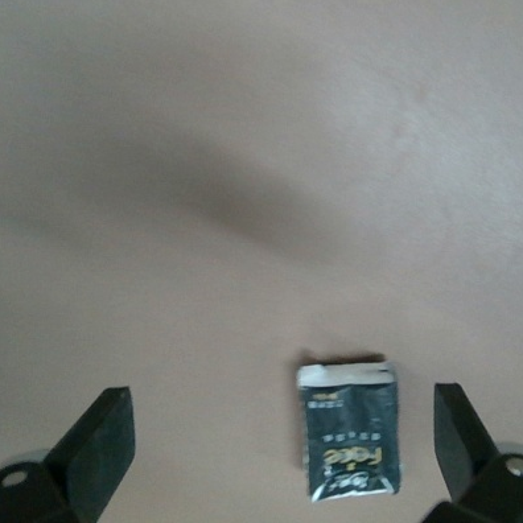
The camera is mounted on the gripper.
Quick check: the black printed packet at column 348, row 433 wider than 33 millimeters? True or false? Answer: True
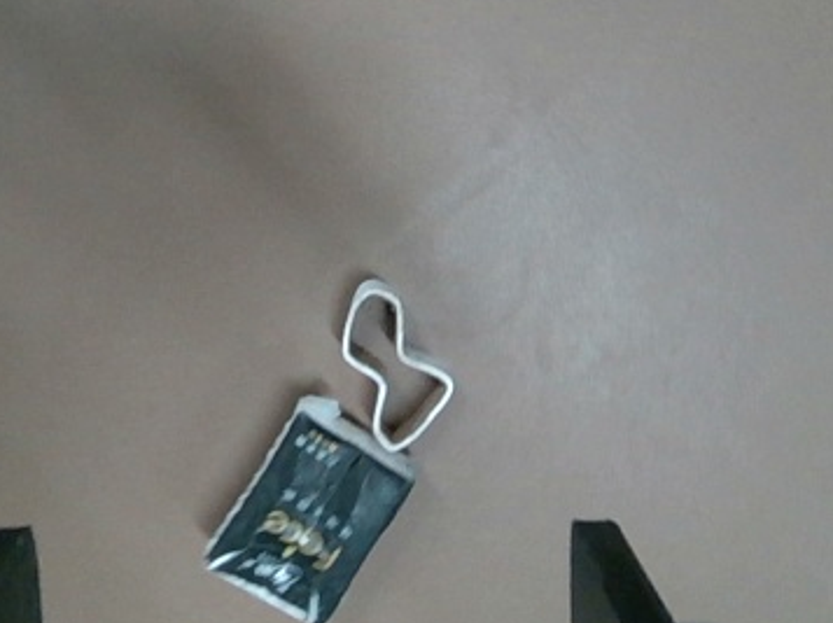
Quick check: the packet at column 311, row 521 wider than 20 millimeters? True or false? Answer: True
